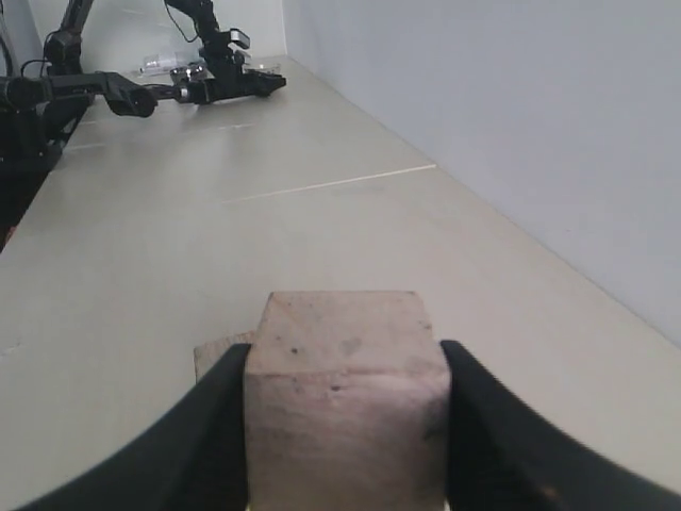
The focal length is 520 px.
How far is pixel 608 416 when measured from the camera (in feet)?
1.379

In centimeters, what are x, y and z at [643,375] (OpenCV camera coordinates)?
(26.3, 12.0, 45.8)

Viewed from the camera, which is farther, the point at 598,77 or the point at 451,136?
the point at 451,136

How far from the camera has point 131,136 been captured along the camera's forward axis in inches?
46.59

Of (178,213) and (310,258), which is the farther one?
(178,213)

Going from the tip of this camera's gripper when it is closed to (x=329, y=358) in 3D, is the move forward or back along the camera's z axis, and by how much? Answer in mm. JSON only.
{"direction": "back", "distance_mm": 21}

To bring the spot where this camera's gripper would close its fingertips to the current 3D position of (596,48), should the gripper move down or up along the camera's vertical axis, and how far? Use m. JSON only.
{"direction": "up", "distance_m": 0.216}

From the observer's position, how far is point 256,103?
4.444 ft

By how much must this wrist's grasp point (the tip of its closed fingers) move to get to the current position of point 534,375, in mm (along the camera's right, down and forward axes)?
(170, 88, 344)

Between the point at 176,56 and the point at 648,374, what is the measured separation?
69.54 inches

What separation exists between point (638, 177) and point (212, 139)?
33.37 inches

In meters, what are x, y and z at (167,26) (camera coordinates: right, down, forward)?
(-0.576, -0.707, 1.779)

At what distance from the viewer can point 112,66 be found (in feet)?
5.938

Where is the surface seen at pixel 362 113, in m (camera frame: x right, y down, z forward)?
(0.053, -0.282, 1.202)

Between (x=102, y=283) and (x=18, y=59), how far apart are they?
1.167 metres

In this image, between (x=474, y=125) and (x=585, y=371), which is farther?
(x=474, y=125)

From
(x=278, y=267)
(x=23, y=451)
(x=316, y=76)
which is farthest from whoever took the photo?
(x=316, y=76)

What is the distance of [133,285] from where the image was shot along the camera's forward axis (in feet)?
2.106

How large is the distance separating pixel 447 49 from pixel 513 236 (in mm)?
310

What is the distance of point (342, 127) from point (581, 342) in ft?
2.454

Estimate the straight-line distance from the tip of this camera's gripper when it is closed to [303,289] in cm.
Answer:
48.9

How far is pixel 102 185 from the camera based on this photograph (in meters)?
0.939

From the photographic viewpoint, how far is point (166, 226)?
0.778 meters

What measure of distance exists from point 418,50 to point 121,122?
30.84 inches

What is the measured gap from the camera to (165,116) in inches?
51.73

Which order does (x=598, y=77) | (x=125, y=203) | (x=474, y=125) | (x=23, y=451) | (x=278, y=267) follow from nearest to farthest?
(x=23, y=451), (x=598, y=77), (x=278, y=267), (x=474, y=125), (x=125, y=203)

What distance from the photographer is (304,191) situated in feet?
2.789
